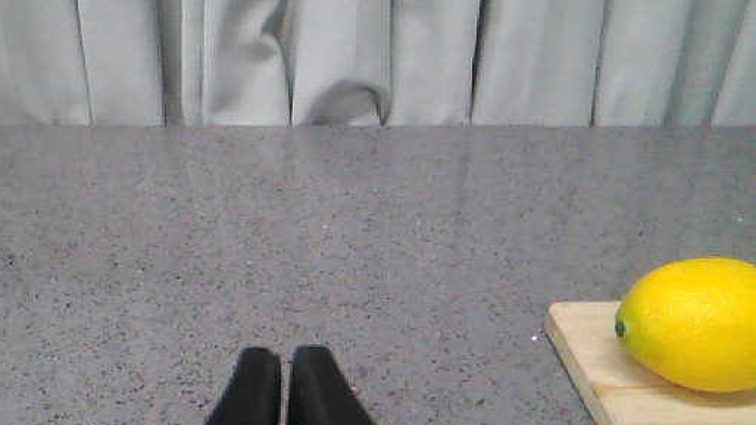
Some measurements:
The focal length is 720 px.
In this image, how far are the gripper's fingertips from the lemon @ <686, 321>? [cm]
29.7

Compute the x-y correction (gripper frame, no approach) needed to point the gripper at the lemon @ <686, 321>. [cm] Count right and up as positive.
19.1, -10.6

